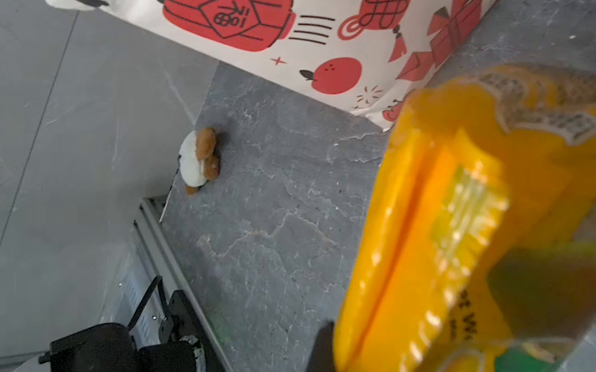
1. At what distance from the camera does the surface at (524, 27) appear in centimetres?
Approx. 24.5 centimeters.
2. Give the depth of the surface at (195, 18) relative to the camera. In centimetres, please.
Approx. 17.8 centimeters.
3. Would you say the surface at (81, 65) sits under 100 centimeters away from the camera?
Yes.
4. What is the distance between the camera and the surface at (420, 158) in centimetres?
Approx. 6.0 centimeters.
